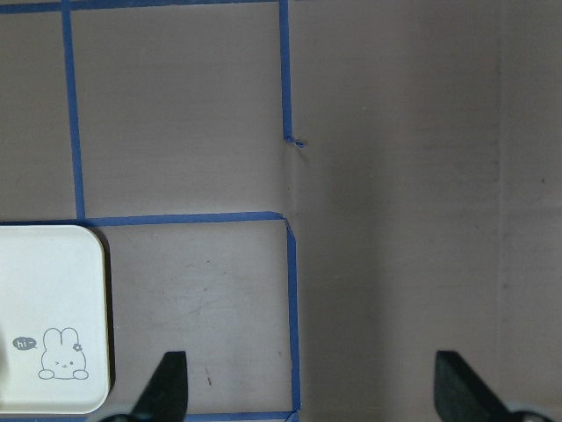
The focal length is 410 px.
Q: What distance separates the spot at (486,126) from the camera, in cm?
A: 45.6 centimetres
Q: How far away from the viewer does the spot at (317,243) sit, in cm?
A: 46.8 centimetres
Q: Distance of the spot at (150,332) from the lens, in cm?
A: 47.9 centimetres
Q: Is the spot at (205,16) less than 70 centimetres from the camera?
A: Yep
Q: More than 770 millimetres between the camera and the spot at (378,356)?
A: Nope
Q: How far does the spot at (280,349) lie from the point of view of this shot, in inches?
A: 18.9 inches
